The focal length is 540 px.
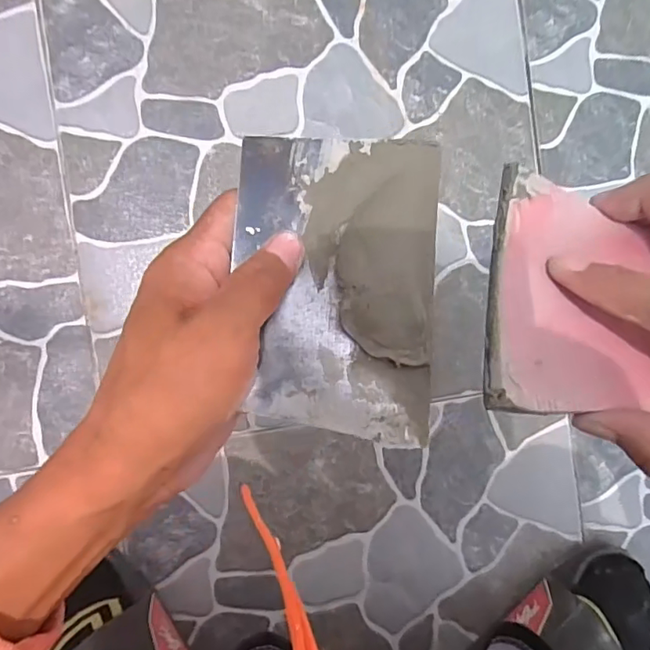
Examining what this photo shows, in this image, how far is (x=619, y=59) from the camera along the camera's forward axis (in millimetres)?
473

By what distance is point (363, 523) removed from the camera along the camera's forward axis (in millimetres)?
469

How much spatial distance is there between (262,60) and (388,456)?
13.89 inches

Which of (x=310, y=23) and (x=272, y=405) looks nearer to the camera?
(x=272, y=405)

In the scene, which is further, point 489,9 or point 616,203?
point 489,9

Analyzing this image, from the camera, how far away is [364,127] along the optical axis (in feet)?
1.499

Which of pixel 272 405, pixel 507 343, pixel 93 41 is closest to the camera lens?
pixel 507 343

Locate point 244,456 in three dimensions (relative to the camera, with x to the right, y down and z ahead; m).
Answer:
(-0.068, 0.111, 0.451)

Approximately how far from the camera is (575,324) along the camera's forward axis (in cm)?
21.9

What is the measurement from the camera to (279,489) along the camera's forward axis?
455 millimetres

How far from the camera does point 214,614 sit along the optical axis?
0.452m

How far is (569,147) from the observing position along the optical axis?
0.476m

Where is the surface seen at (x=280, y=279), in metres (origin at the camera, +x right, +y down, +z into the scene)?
(-0.019, -0.019, 0.226)

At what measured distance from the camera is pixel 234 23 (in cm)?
44.0

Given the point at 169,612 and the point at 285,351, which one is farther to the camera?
the point at 169,612

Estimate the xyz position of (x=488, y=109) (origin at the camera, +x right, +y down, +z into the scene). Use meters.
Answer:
(0.142, -0.188, 0.467)

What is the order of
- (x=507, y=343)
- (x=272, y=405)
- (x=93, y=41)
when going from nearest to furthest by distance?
1. (x=507, y=343)
2. (x=272, y=405)
3. (x=93, y=41)

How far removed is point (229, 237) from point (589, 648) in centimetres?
43.6

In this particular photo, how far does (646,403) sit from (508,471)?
0.280 metres

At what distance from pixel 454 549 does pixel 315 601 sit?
130 mm

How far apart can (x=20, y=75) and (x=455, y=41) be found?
0.358 meters

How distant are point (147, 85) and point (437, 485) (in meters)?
0.417

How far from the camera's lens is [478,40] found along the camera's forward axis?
1.529 ft
